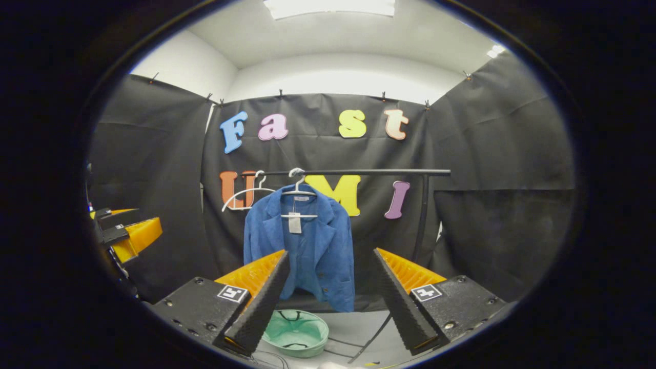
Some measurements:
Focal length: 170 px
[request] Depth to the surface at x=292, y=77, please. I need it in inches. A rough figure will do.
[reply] 55 inches
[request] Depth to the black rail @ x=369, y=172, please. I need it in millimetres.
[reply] 464 millimetres
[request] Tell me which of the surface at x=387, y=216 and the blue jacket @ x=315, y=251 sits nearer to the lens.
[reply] the blue jacket @ x=315, y=251
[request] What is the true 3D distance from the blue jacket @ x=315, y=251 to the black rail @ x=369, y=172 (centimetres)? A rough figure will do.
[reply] 41 centimetres
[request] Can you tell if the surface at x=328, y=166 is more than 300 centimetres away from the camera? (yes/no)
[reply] no
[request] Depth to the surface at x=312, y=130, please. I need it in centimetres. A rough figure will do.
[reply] 111 centimetres
